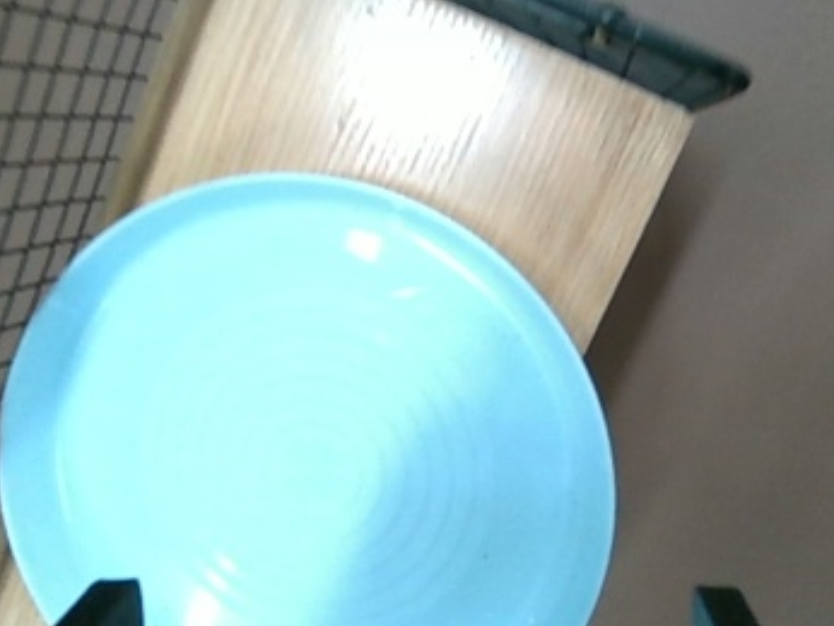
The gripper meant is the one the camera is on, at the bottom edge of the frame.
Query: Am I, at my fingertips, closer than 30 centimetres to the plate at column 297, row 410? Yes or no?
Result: yes
